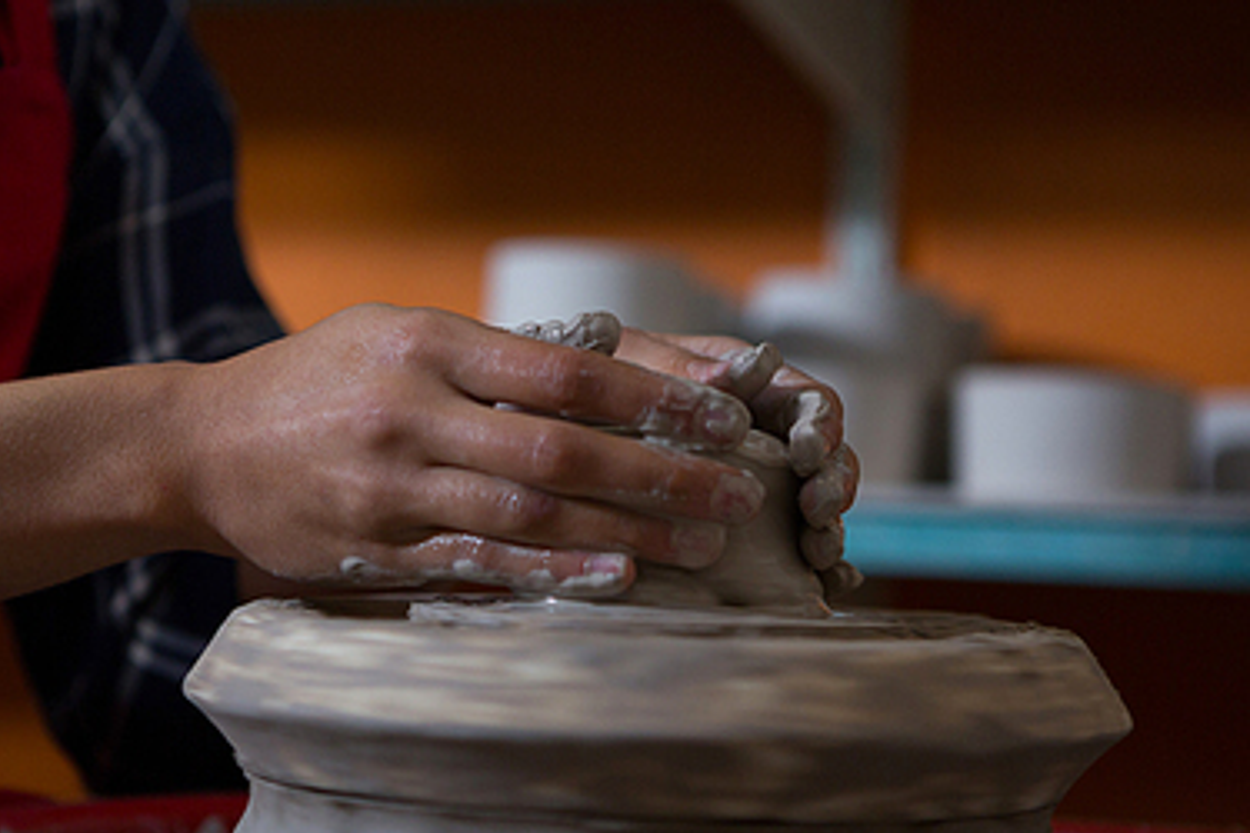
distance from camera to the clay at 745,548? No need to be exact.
67 cm
